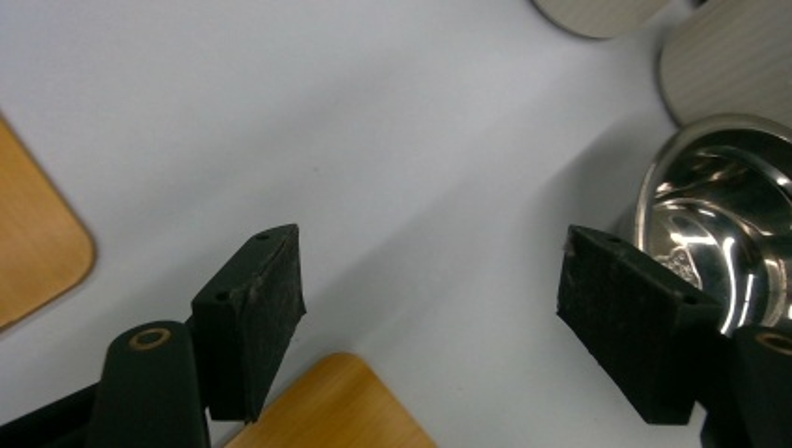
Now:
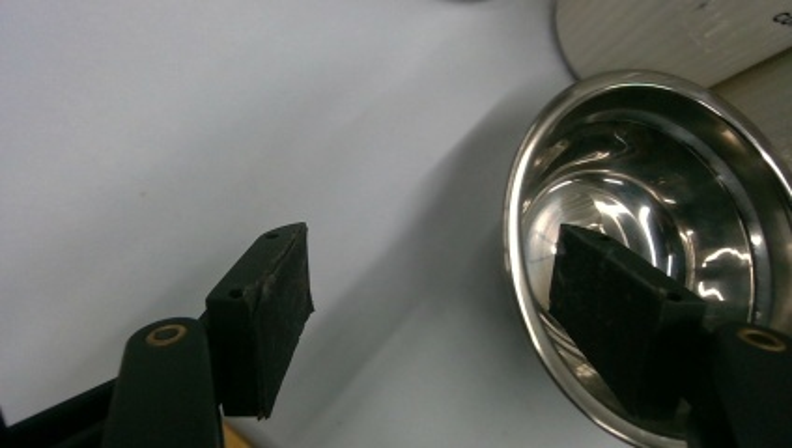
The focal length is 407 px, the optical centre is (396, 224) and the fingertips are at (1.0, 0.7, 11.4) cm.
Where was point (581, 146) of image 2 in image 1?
[685, 176]
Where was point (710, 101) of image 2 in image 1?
out of view
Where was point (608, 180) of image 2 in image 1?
[700, 210]
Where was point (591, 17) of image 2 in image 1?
[699, 66]
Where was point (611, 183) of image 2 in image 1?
[702, 214]
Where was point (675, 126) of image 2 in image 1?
[771, 167]
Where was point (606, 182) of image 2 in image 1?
[697, 211]
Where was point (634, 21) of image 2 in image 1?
[744, 73]
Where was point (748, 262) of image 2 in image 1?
out of view
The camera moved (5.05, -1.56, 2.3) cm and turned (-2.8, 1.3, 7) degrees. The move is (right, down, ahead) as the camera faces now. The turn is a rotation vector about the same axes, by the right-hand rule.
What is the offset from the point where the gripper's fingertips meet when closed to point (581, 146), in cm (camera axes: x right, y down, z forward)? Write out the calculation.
In image 1: (685, 176)
Lens distortion: small
With the camera's turn undone = (685, 176) rotated by (2.8, -1.3, -7) degrees = (665, 122)
Parallax in x = 665 − 581 = 84 px
Pixels from centre = 665 − 396 = 269 px
Depth = (focal length × move right − pixels from centre × move ahead) ÷ parallax = (407 × 5.05 − 269 × 2.3) ÷ 84 = (2055.35 − 618.7) ÷ 84 = 1436.65 ÷ 84 = 17.1 cm
Right of the camera = (x − centre x) × depth ÷ focal length = (581 − 396) × 17.1 ÷ 407 = 7.8 cm
Down from the camera = (y − centre y) × depth ÷ focal length = (146 − 224) × 17.1 ÷ 407 = -3.3 cm
Offset = (right, down, depth) − fingertips = (7.8, -3.3, 17.1) − (1.0, 0.7, 11.4) = (6.8, -4.0, 5.7) cm
Between the fingers? no
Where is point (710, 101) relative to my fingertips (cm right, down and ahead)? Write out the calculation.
In image 1: out of view, so can't triangulate
Depth ≈ 15.6 cm
Right of the camera ≈ 12.2 cm
Down from the camera ≈ -4.8 cm
Offset = (right, down, depth) − fingertips = (12.2, -4.8, 15.6) − (1.0, 0.7, 11.4) = (11.2, -5.5, 4.2) cm
Between the fingers? no
